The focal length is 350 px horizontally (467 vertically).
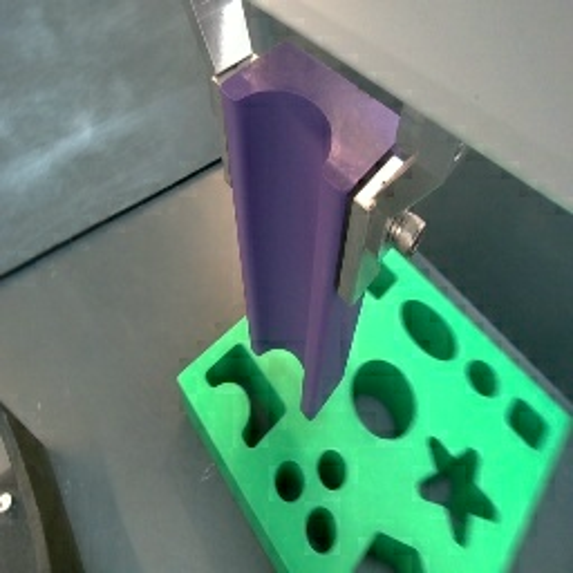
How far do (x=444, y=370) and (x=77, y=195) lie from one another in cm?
41.5

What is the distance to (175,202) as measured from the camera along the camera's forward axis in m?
0.446

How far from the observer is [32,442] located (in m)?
0.269

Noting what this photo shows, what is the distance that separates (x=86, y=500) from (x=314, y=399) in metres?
0.210

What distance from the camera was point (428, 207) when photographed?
0.411 metres

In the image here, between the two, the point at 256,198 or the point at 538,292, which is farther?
the point at 538,292

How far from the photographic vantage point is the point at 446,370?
29.7 centimetres

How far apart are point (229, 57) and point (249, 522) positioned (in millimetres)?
249

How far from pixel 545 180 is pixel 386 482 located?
224mm

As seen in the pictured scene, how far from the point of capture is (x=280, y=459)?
0.834 feet

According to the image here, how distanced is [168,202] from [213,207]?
5.7 cm

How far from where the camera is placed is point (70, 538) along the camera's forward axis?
25.8 cm

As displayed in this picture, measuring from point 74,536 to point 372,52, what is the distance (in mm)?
320

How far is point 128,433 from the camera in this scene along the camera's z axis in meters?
0.306

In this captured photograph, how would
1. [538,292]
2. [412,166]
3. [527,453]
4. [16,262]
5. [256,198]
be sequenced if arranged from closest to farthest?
1. [412,166]
2. [256,198]
3. [527,453]
4. [538,292]
5. [16,262]

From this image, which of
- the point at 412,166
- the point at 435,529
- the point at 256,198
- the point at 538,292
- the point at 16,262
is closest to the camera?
the point at 412,166

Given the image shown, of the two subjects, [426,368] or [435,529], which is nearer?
[435,529]

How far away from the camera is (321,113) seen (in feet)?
0.379

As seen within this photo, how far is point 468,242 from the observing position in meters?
0.381

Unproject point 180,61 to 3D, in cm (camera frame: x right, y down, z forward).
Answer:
(-13.3, -22.6, 46.4)

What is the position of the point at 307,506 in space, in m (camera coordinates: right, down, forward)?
(0.019, 0.114, 0.240)

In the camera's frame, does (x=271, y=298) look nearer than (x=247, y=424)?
Yes

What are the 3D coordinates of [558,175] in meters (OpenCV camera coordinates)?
(0.050, -0.015, 0.062)
